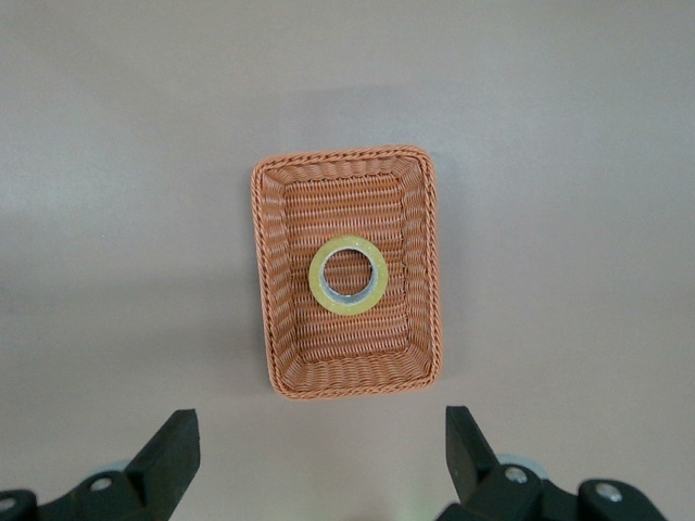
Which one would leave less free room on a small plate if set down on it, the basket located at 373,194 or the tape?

The basket.

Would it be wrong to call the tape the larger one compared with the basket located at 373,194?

Yes.

